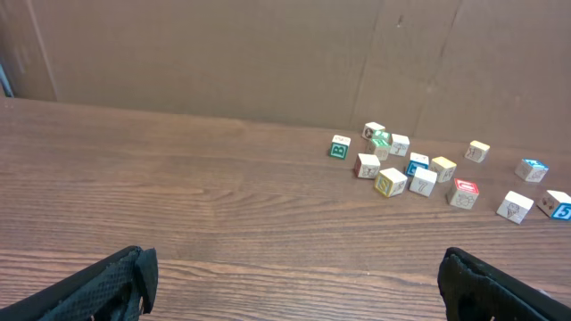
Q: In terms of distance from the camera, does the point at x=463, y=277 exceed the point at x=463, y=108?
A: no
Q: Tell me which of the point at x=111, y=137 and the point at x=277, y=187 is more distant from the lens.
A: the point at x=111, y=137
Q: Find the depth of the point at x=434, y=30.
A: 537 mm
